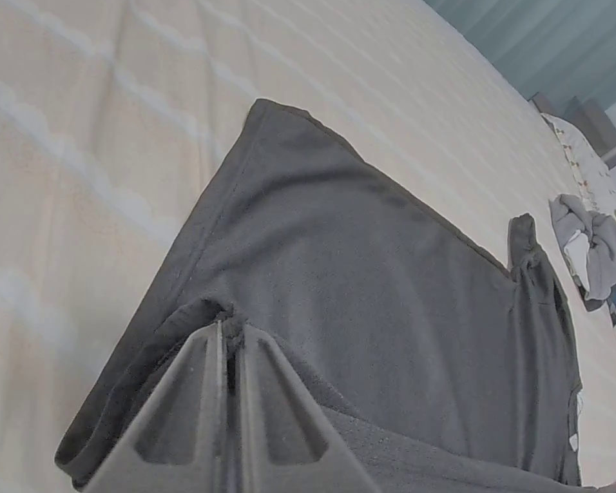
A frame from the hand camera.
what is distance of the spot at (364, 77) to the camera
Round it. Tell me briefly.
Around 0.39 metres.

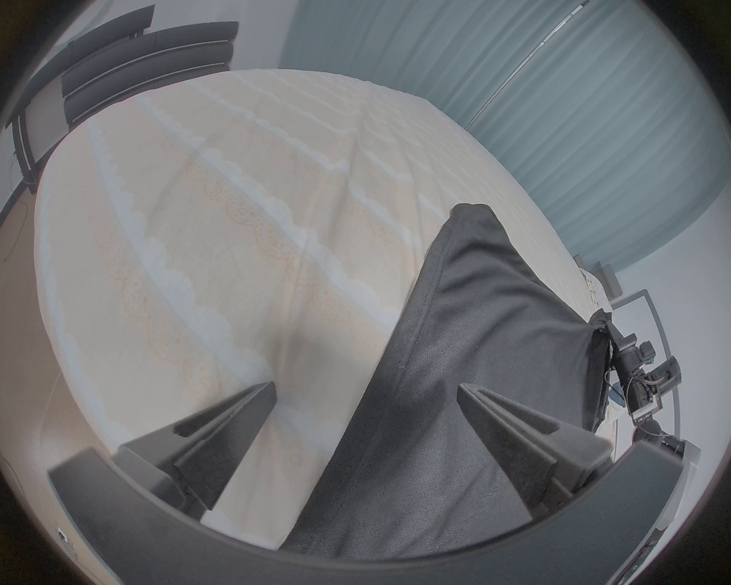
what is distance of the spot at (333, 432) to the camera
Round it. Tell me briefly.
Around 0.08 metres.

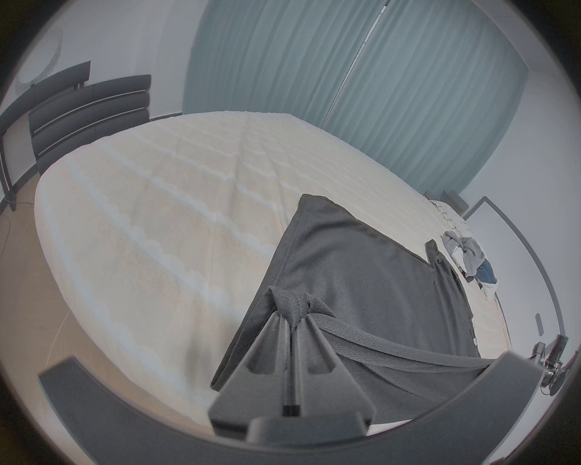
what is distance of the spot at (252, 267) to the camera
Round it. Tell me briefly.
Around 0.16 metres.

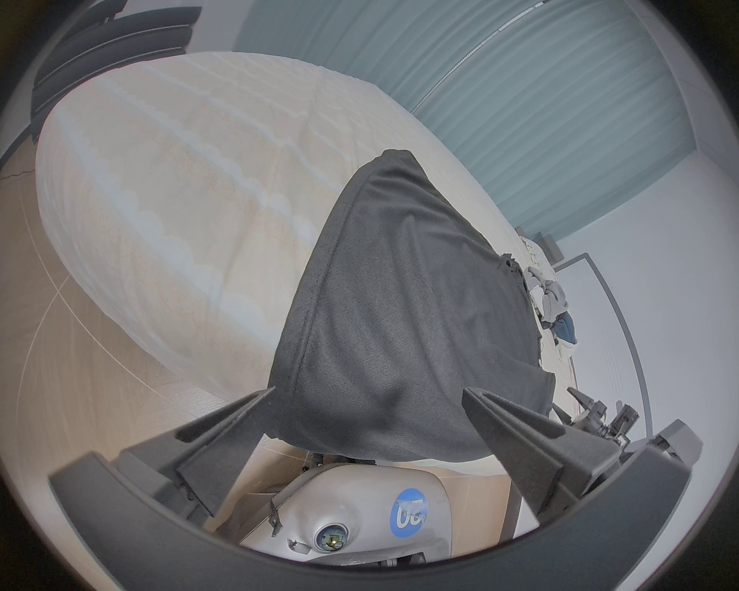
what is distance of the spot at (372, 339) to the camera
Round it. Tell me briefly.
Around 0.14 metres.

